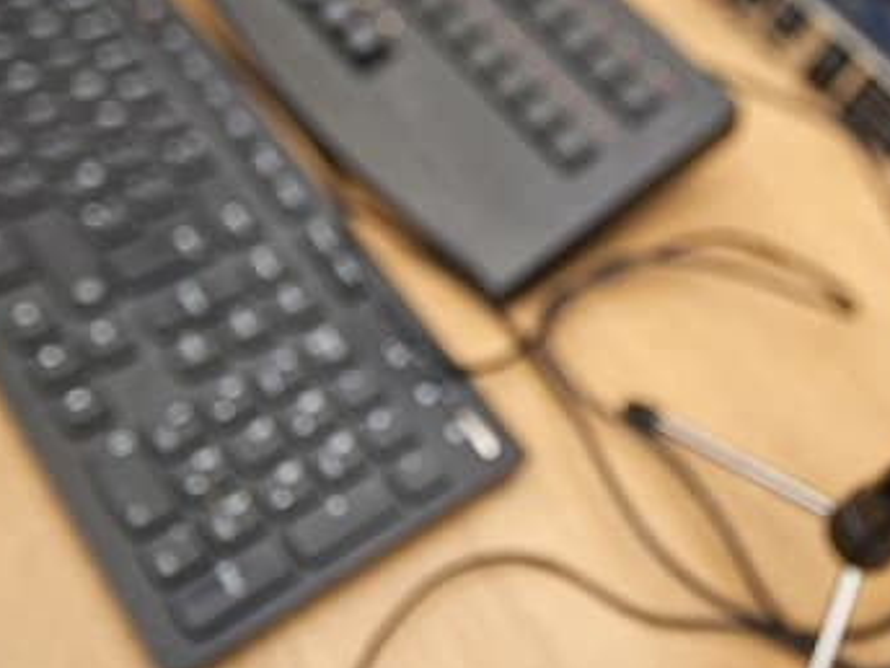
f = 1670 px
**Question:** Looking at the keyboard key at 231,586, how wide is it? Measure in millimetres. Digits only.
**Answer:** 14

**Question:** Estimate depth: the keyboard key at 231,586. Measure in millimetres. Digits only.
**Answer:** 457

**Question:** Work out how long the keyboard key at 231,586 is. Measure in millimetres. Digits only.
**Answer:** 34

